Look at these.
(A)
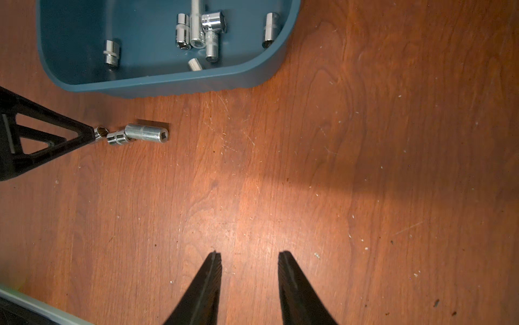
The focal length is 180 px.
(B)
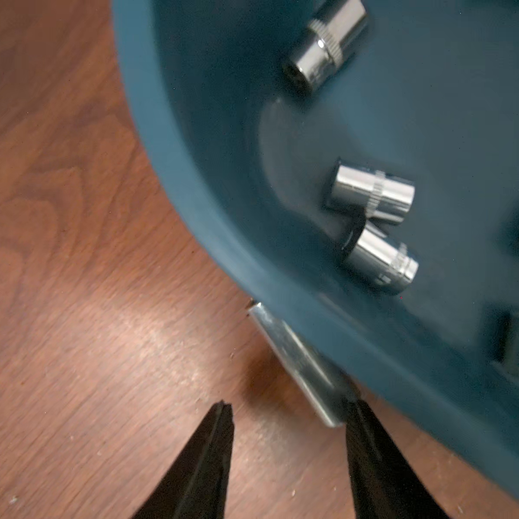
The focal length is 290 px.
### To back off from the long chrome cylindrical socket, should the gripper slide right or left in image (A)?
right

